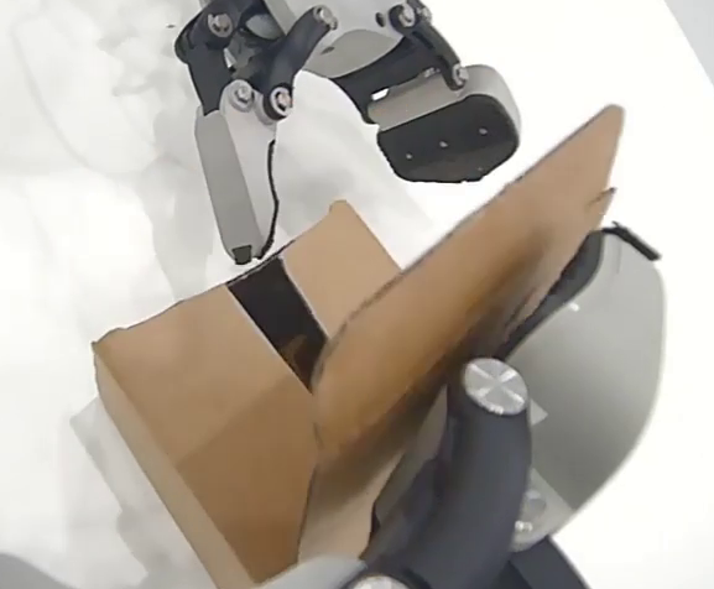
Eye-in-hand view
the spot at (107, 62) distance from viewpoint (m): 0.269
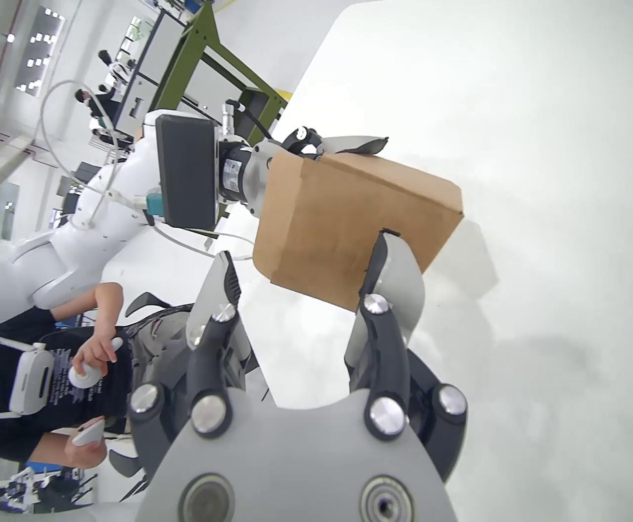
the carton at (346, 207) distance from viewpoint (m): 0.125
